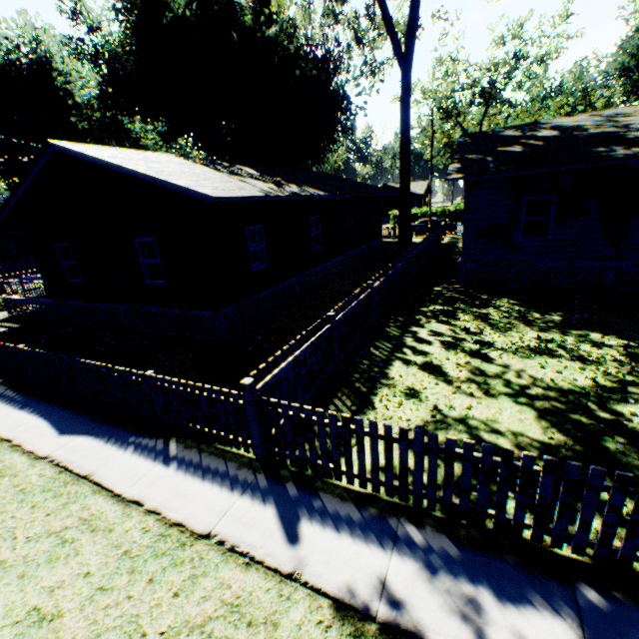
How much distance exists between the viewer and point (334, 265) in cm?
1894

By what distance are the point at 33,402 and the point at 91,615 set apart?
6488mm

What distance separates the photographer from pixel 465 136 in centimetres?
1605

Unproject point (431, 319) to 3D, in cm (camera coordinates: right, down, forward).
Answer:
(384, 2, 1093)

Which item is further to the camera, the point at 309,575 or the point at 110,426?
the point at 110,426

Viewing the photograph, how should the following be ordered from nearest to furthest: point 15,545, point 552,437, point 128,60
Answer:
point 15,545 < point 552,437 < point 128,60

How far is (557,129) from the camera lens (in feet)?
44.1

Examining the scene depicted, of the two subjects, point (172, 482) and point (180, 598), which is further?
point (172, 482)

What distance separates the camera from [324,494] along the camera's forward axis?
4.59 metres

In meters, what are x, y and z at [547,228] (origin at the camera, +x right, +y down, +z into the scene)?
(8.84, -3.54, 12.38)

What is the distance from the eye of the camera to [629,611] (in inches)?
120

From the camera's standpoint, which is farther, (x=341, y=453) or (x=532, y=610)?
(x=341, y=453)

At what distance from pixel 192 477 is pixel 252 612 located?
2.30 m

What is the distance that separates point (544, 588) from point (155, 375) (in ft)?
20.6

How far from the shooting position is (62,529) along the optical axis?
4.43 m

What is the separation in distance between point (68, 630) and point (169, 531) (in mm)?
1189

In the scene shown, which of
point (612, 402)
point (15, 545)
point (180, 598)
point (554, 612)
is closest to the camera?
point (554, 612)

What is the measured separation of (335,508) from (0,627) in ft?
12.5

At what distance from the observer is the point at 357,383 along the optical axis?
7.48m

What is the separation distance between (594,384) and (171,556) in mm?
8153

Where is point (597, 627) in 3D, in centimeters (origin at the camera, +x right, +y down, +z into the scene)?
(258, 285, 296)

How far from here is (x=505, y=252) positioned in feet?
42.6

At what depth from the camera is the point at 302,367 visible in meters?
6.45
